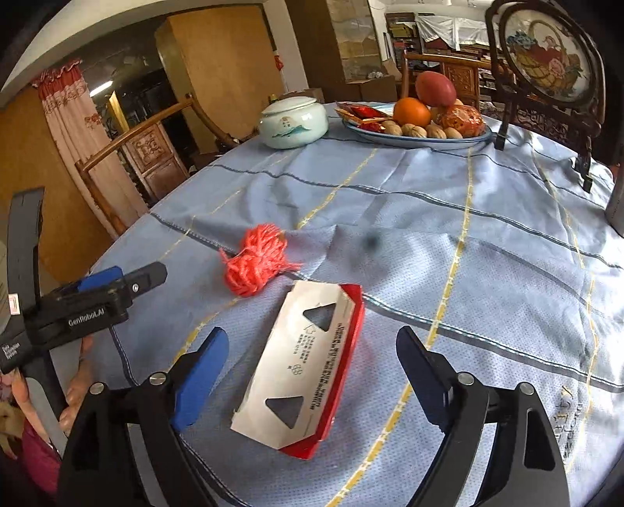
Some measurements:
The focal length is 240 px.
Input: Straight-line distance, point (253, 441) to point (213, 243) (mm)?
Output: About 210 millimetres.
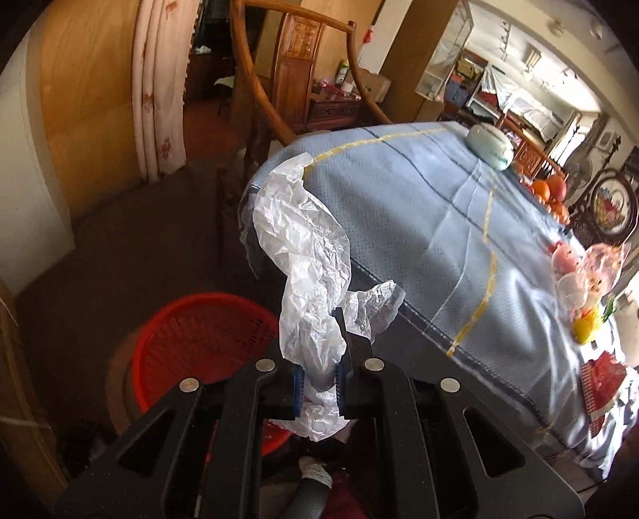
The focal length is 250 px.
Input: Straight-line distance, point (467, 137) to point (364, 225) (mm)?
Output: About 565 millimetres.
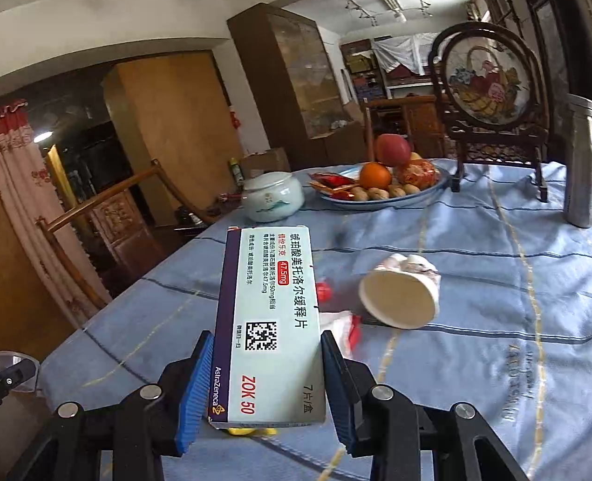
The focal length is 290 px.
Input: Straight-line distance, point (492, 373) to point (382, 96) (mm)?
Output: About 5364 millimetres.
